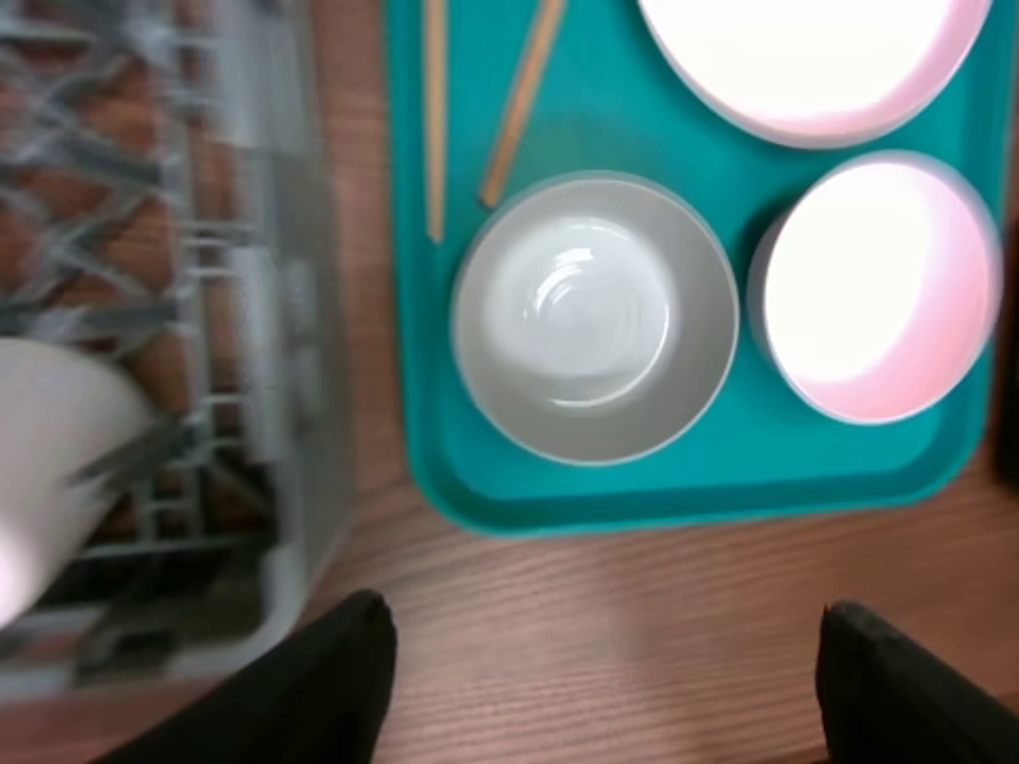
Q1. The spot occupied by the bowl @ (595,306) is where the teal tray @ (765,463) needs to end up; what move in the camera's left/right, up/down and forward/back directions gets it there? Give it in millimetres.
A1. left: 89 millimeters, up: 79 millimeters, back: 40 millimeters

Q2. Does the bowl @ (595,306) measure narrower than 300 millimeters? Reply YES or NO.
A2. YES

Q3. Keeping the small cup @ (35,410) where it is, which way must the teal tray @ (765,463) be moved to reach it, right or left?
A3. left

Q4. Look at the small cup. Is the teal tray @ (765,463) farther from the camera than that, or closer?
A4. farther

